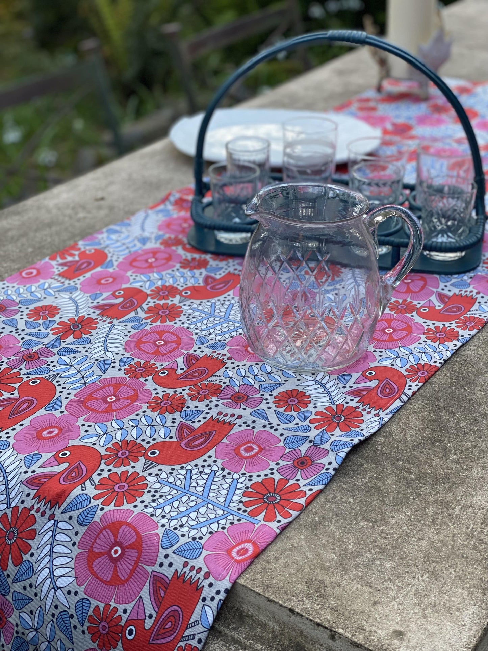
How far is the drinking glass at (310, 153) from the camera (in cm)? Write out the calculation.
Edge pixels: (310, 116), (310, 181)
Physical size ≈ 11.2 cm
Apparent size = 181 − 116 = 65 px
Focal length ≈ 690 px
Distance = focal length × physical size / apparent size = 690 × 11.2 / 65 = 118.9 cm
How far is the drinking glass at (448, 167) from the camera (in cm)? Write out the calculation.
Edge pixels: (422, 141), (422, 204)
Physical size ≈ 10.3 cm
Apparent size = 204 − 141 = 63 px
Distance = focal length × physical size / apparent size = 690 × 10.3 / 63 = 112.8 cm
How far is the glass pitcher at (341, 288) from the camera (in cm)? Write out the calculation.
Edge pixels: (323, 183), (323, 371)
Physical size ≈ 20.6 cm
Apparent size = 371 − 183 = 188 px
Distance = focal length × physical size / apparent size = 690 × 20.6 / 188 = 75.6 cm
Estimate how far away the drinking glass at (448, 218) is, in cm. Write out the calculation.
Edge pixels: (447, 175), (447, 261)
Physical size ≈ 12.8 cm
Apparent size = 261 − 175 = 86 px
Distance = focal length × physical size / apparent size = 690 × 12.8 / 86 = 102.7 cm
